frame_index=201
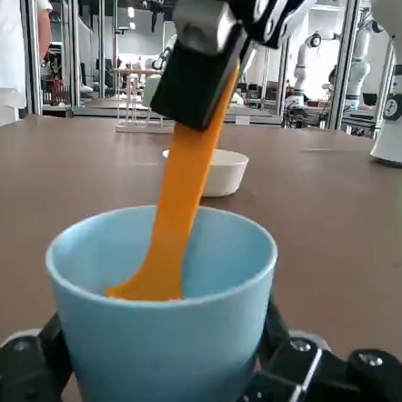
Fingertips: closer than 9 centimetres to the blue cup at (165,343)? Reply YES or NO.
YES
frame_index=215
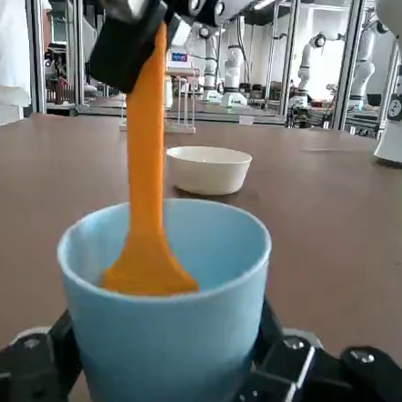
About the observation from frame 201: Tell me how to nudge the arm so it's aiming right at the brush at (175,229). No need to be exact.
0 centimetres right; 4 centimetres up
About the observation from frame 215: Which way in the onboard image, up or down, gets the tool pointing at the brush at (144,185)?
up
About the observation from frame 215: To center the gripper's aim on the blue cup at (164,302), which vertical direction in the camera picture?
up
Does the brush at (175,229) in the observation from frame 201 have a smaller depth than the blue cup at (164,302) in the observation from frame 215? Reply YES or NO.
NO
